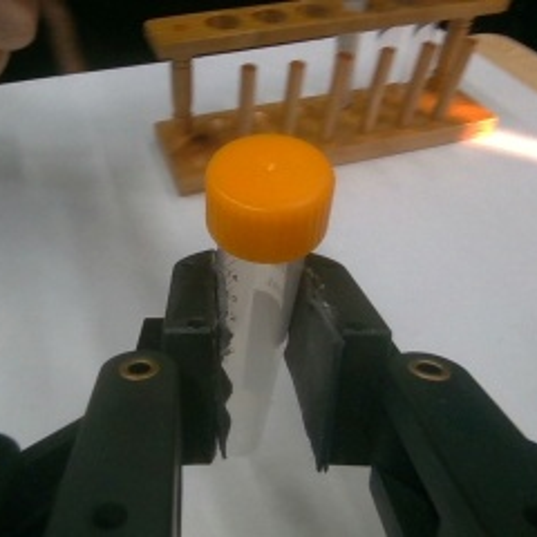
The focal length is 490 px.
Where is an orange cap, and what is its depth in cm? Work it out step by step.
Pixel: (269, 173)
Edge pixels: (269, 135), (269, 262)
Apparent span = 262 - 135 = 127 px
Actual span ≈ 1.8 cm
Depth = focal length × actual span / apparent span = 490 × 1.8 / 127 = 6.9 cm
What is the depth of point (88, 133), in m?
0.36
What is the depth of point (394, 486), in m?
0.07
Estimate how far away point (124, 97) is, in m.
0.40
